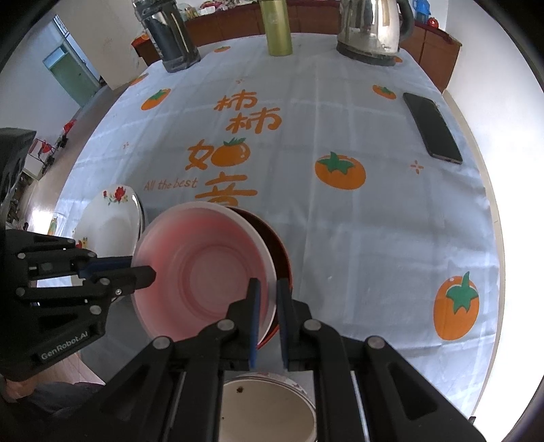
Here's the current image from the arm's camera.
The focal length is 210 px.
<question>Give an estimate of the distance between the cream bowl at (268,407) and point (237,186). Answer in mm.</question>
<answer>262 mm.</answer>
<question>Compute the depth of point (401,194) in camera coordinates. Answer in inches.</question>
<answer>8.4 in.</answer>
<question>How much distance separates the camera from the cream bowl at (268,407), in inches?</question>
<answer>6.4 in.</answer>
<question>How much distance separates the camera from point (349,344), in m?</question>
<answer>0.070 m.</answer>
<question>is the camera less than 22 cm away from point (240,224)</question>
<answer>Yes.</answer>
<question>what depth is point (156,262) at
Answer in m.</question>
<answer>0.159 m.</answer>
